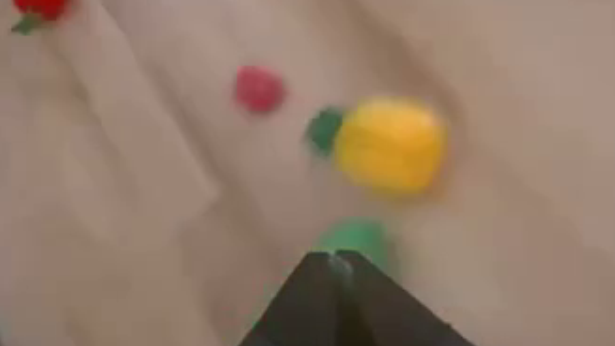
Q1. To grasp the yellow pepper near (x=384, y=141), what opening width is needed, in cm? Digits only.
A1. 4.6

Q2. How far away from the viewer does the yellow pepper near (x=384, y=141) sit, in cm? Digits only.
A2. 29.8

